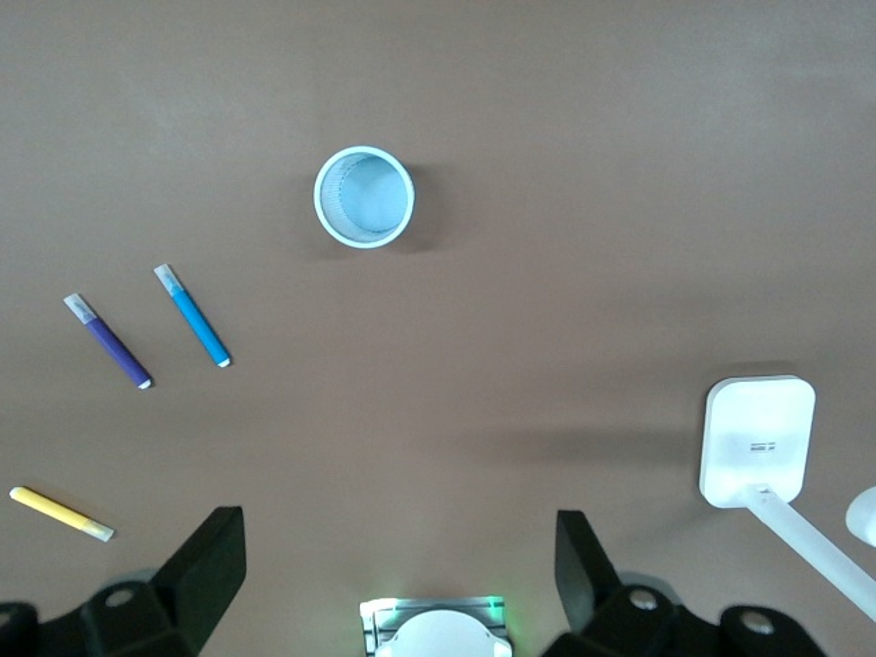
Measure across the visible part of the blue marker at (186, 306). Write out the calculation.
Real size: about 13.3 cm
Edges: (160, 266), (226, 366)
Size in the image = sqrt((226 - 160)^2 + (366 - 266)^2) = 120 px
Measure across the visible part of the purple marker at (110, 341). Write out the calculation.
Real size: about 13.5 cm
Edges: (70, 296), (149, 386)
Size in the image = sqrt((149 - 70)^2 + (386 - 296)^2) = 120 px
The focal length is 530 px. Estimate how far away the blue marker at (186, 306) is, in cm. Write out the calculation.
Distance from the camera = focal length * real size / size in the image = 530 * 13.3 / 120 = 58.7 cm
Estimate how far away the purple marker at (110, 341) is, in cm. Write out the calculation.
Distance from the camera = focal length * real size / size in the image = 530 * 13.5 / 120 = 59.6 cm
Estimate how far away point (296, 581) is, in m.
0.713
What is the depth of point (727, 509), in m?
0.670
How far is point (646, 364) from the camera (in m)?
0.618
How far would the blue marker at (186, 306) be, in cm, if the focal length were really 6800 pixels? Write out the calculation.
Distance from the camera = focal length * real size / size in the image = 6800 * 13.3 / 120 = 753.7 cm
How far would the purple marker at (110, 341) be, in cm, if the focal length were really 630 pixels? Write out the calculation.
Distance from the camera = focal length * real size / size in the image = 630 * 13.5 / 120 = 70.9 cm
